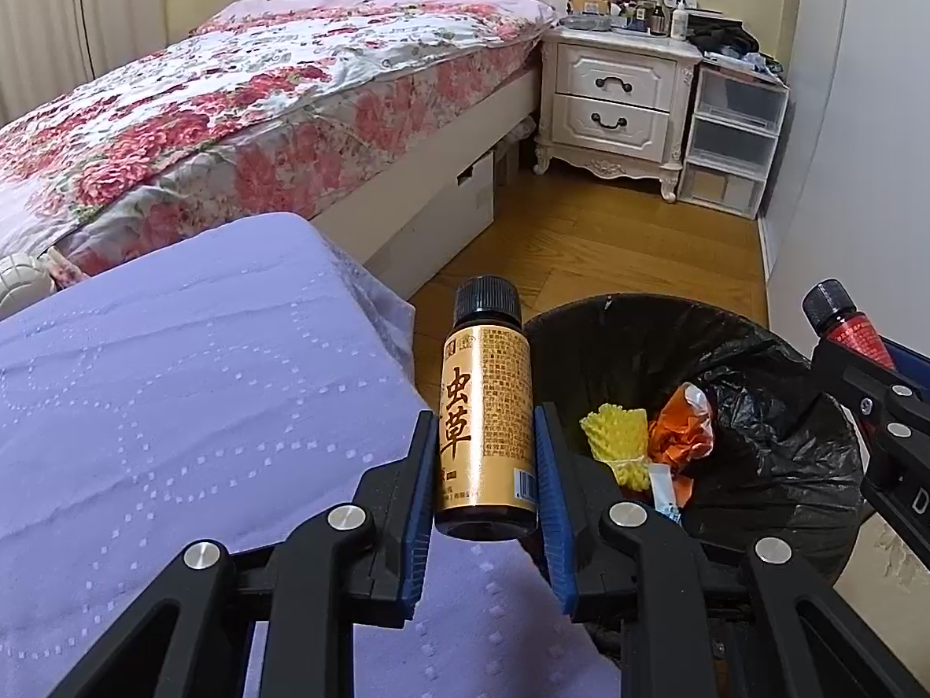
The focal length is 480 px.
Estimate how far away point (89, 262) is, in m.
0.40
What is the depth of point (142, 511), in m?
0.15
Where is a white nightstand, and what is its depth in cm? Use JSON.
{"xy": [617, 108], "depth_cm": 151.2}
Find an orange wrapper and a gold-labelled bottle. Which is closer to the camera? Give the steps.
Orange wrapper: at (684, 430), depth ~ 34.9 cm
Gold-labelled bottle: at (487, 430), depth ~ 10.5 cm
Comparison: 10.5 < 34.9
Closer to the camera: gold-labelled bottle
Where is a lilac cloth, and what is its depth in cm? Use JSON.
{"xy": [125, 430], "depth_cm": 18.0}
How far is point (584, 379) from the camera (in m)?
0.38
